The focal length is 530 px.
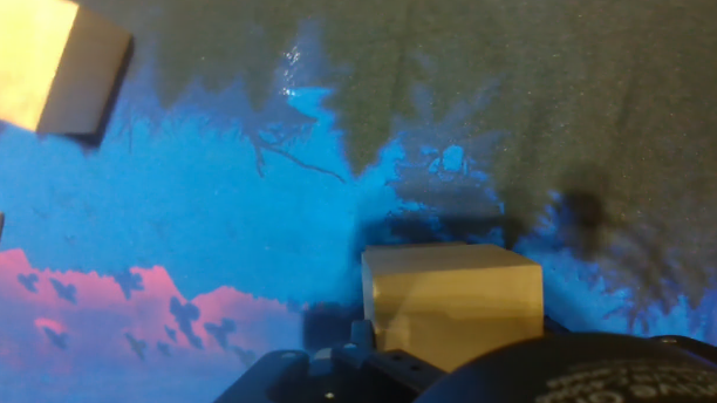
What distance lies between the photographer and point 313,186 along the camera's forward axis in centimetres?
29.8

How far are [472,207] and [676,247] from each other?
126 mm

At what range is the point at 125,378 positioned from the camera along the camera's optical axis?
30.2 cm

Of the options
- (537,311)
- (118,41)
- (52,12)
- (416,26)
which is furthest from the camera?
(416,26)

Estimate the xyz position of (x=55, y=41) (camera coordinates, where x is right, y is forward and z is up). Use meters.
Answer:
(-0.127, 0.224, 0.067)

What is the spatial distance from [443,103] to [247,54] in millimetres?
111

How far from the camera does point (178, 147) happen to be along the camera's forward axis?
0.954ft

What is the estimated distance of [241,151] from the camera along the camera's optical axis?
29.3cm

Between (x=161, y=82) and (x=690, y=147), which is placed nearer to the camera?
(x=161, y=82)

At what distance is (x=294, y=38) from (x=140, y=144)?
102 millimetres

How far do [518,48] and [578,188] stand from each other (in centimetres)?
8.7

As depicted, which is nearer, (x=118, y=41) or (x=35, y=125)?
(x=35, y=125)

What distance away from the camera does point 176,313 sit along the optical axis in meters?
0.300

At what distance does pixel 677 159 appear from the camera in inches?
12.19

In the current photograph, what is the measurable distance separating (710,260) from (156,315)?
0.327 m

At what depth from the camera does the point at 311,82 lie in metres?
0.292

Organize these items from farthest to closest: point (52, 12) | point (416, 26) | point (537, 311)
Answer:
1. point (416, 26)
2. point (52, 12)
3. point (537, 311)

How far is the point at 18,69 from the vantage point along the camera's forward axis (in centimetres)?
22.4

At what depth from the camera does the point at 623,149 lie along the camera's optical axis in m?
0.307

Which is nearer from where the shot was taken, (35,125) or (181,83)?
(35,125)

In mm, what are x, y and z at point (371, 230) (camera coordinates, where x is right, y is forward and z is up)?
(8, 302, -16)

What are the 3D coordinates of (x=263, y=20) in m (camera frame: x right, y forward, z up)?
(-0.051, 0.287, 0.097)

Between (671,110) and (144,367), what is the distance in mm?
336
